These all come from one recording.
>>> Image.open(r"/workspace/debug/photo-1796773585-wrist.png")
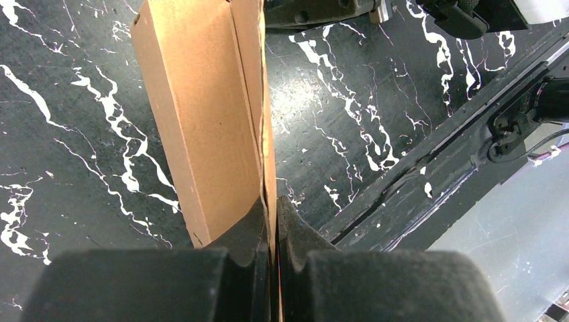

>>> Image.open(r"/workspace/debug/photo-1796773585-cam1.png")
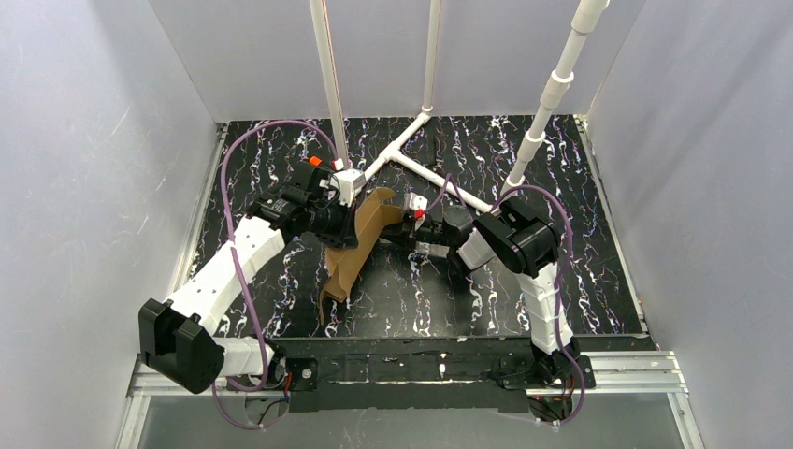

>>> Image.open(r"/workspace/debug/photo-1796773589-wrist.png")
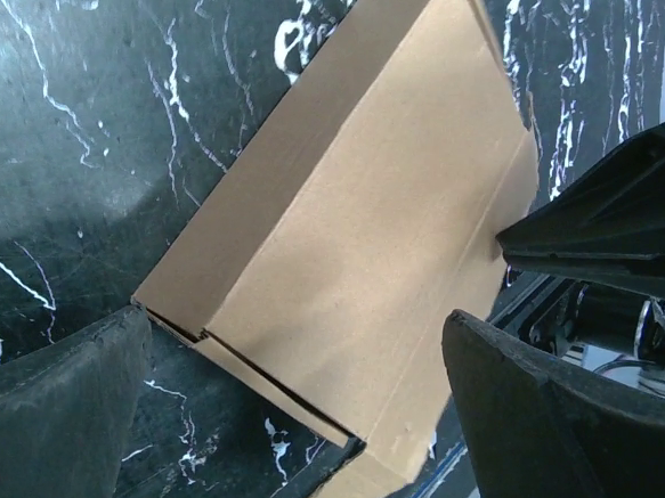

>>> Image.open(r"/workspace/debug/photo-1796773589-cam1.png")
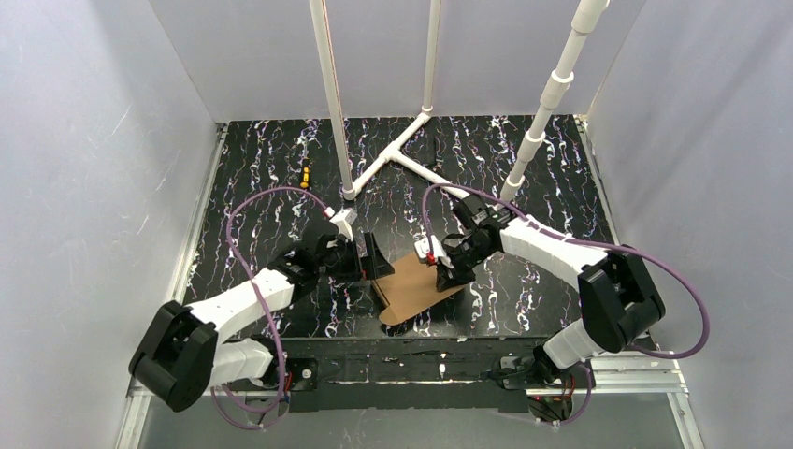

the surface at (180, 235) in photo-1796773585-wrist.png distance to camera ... 30.2 cm
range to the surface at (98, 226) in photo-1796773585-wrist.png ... 27.2 cm
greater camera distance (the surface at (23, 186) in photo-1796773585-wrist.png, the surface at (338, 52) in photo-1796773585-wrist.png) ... the surface at (338, 52) in photo-1796773585-wrist.png
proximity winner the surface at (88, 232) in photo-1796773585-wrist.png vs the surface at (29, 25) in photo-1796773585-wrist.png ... the surface at (29, 25) in photo-1796773585-wrist.png
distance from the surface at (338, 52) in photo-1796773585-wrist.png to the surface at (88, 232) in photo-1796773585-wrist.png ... 30.8 cm
